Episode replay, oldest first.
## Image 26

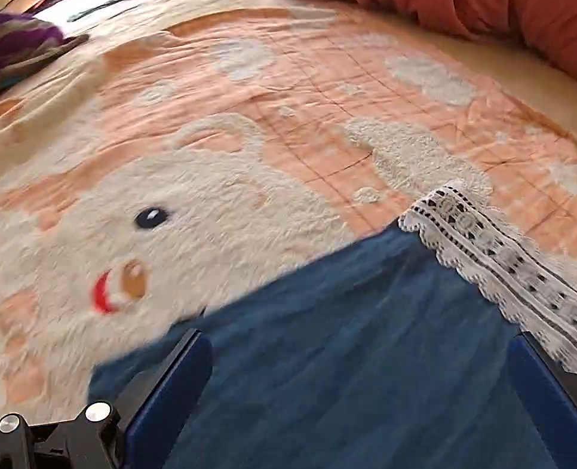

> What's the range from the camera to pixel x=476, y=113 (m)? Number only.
0.373
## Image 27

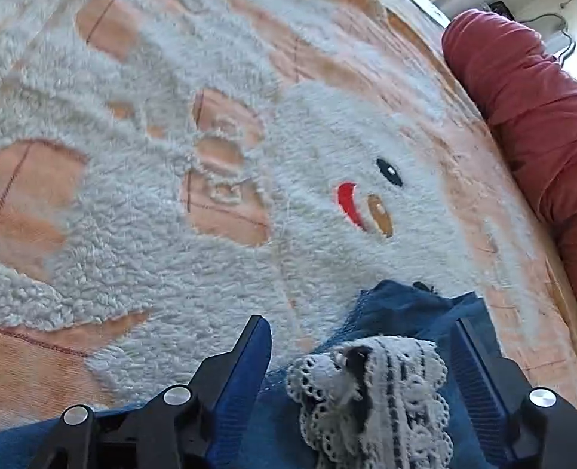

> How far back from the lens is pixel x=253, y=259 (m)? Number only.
0.172
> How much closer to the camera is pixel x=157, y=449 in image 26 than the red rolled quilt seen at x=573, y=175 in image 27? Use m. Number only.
0.521
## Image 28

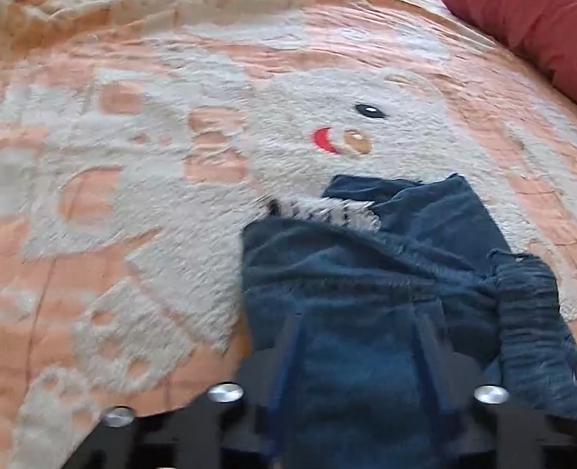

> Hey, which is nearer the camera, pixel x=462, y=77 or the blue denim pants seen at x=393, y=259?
blue denim pants seen at x=393, y=259
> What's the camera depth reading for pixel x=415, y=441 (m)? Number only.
0.111
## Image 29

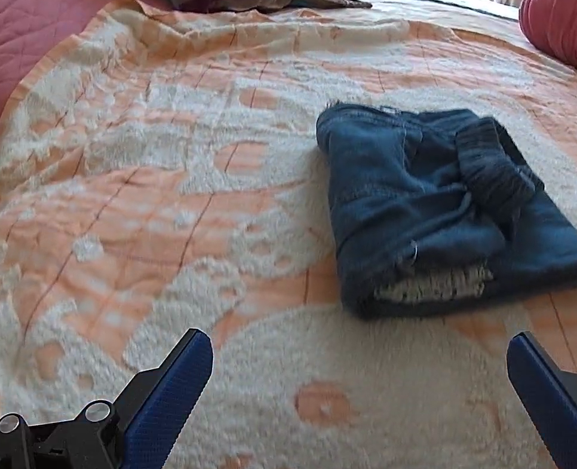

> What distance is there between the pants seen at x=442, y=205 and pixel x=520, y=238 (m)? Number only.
0.077
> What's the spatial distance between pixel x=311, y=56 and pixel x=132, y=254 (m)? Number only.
0.426
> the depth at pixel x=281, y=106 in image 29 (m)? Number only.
0.387
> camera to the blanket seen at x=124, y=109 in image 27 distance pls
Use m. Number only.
0.160
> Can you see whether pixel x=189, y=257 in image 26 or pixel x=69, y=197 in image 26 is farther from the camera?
pixel x=69, y=197 in image 26
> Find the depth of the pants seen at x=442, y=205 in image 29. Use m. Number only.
0.189
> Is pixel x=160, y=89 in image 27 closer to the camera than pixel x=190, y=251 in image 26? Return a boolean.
true
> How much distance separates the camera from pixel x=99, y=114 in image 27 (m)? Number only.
0.150
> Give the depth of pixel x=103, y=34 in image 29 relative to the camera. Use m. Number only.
0.414
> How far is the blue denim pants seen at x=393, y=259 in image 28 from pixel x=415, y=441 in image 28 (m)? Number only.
0.087
